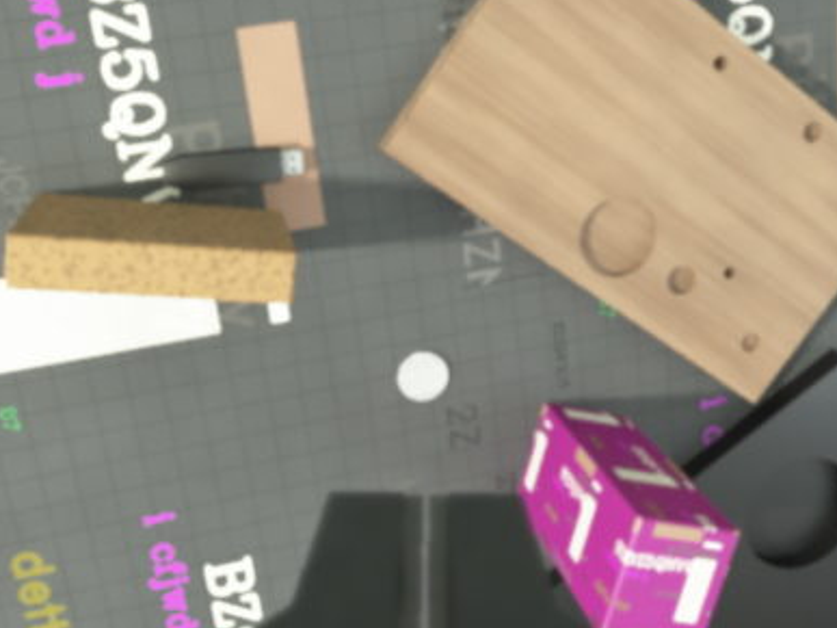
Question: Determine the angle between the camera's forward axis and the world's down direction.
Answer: About 21 degrees.

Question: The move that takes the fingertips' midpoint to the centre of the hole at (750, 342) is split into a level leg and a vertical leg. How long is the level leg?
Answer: About 18.5 centimeters.

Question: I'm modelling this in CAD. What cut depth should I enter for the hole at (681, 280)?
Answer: About 0.3 centimeters.

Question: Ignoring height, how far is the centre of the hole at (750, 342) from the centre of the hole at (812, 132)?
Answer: About 8.0 centimeters.

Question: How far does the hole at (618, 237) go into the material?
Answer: About 0.4 centimeters.

